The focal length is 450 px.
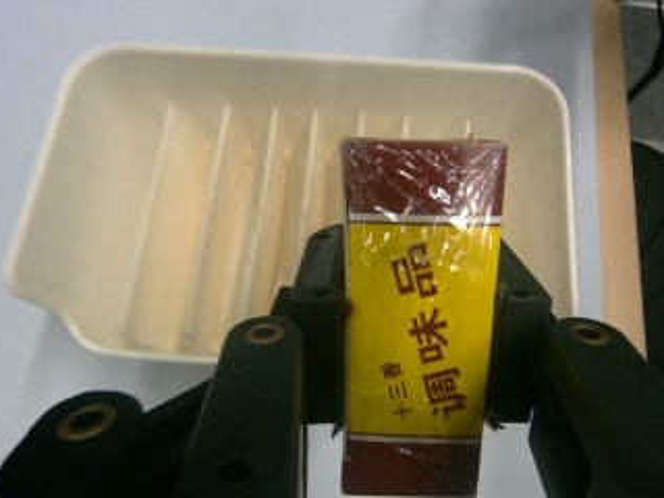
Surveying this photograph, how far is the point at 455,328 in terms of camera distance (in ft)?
0.257

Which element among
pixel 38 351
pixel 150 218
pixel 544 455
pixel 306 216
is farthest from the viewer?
pixel 38 351

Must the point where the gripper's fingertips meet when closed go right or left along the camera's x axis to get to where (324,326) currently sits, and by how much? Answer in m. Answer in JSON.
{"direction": "left", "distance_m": 0.018}

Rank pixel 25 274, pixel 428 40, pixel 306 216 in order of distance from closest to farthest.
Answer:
1. pixel 25 274
2. pixel 306 216
3. pixel 428 40

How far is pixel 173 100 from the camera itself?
0.246 m

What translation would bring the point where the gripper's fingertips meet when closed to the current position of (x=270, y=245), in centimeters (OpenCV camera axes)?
(-5.1, -0.9, 14.5)

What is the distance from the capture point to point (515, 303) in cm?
7.7

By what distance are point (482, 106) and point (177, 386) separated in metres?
0.228

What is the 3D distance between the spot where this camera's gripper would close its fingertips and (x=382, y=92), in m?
0.145

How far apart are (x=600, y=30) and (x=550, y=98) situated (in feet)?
0.621

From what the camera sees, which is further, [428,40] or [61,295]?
[428,40]

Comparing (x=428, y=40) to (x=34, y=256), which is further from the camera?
(x=428, y=40)

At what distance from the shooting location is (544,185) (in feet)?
0.677

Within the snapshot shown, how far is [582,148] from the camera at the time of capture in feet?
0.980

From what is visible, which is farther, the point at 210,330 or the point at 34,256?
the point at 210,330

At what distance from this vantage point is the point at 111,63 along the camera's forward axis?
0.226m

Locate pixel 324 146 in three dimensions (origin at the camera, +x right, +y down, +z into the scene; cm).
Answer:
(-0.4, -6.0, 26.5)

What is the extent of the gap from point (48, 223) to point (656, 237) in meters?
0.403

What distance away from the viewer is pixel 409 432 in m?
0.082

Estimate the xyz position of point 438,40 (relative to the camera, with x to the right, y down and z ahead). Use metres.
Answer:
(0.080, -0.156, 0.331)

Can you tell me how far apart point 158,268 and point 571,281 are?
0.190 metres

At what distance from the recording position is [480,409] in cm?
8.0

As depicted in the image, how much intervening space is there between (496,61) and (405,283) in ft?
0.994

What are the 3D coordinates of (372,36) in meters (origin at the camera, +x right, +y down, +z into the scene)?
(0.031, -0.159, 0.335)

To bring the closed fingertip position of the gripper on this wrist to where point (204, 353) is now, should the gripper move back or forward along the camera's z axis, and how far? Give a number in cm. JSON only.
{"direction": "forward", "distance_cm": 11.7}

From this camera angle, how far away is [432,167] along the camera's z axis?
0.248 feet

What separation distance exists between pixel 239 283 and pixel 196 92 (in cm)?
10.5
